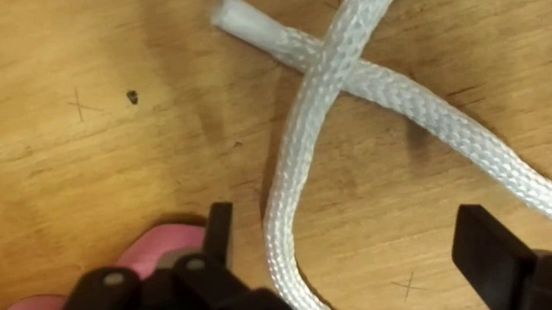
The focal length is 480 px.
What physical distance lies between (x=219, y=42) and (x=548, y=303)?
133mm

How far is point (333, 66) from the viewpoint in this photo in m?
0.172

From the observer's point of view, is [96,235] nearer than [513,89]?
No

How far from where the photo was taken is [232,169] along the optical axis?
208mm

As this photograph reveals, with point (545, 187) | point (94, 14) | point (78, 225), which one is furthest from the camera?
point (78, 225)

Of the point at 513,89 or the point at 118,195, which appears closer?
the point at 513,89

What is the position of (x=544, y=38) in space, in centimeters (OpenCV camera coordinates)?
(9.8, -4.3, 18.0)

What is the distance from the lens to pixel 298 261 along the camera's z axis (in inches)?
9.22

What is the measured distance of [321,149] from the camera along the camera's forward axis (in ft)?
0.667

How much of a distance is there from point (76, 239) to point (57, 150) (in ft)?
0.163

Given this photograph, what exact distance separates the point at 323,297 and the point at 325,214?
5.2cm

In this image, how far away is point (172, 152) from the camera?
20.5 centimetres

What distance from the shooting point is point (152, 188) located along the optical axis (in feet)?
0.702

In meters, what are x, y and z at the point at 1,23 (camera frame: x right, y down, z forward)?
(-0.104, -0.050, 0.178)

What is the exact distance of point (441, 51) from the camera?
0.182 meters

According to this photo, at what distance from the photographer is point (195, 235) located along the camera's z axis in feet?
0.711
